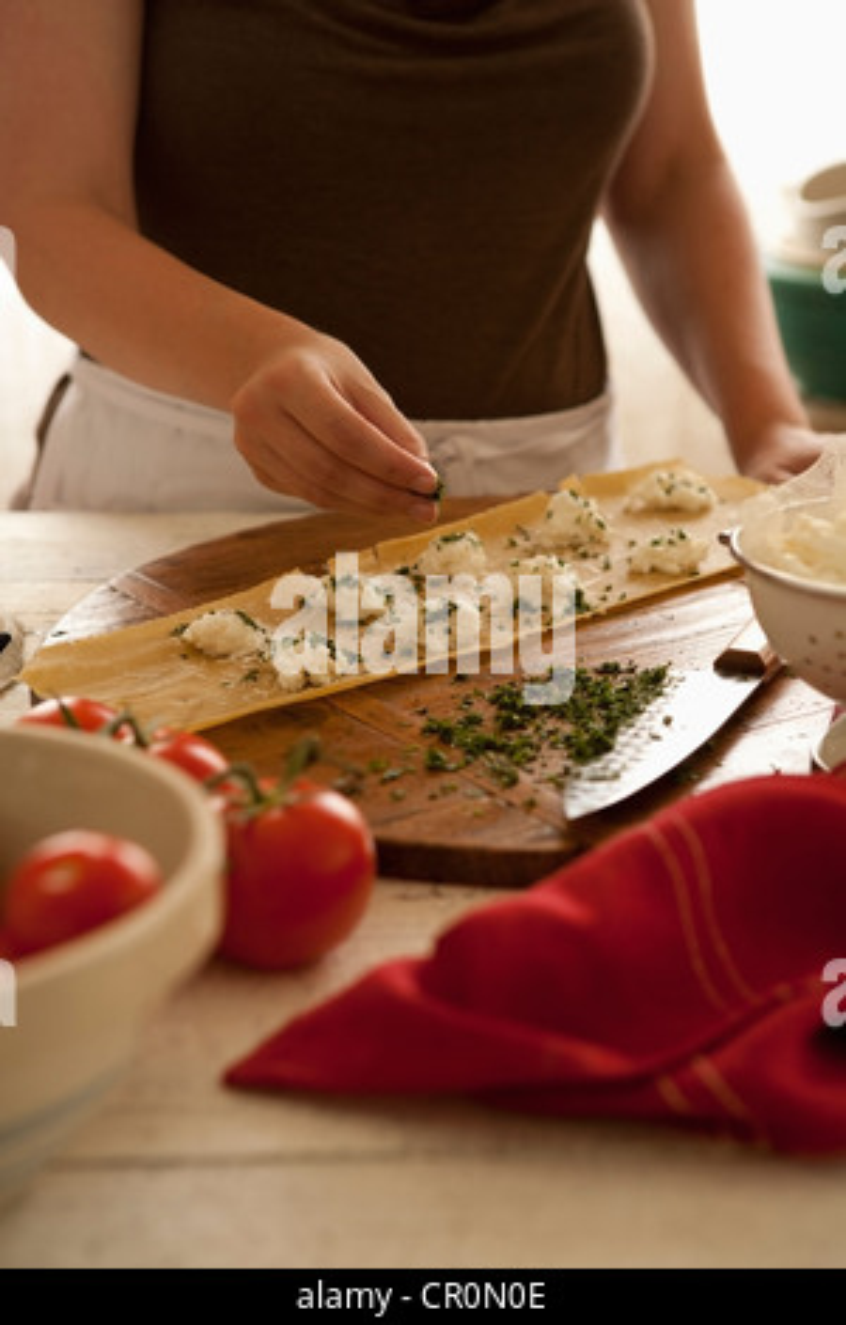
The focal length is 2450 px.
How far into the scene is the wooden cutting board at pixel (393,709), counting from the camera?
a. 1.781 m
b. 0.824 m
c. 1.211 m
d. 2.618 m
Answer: c.
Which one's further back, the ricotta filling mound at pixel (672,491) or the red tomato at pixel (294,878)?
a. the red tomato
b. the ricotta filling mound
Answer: b.
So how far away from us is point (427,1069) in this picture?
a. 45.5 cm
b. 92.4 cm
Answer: b.
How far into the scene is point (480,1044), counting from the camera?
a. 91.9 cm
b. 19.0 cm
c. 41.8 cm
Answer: a.
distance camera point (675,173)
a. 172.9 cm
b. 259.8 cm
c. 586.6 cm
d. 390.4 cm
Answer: a.
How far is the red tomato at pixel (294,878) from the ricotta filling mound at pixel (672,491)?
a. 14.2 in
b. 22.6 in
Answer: b.
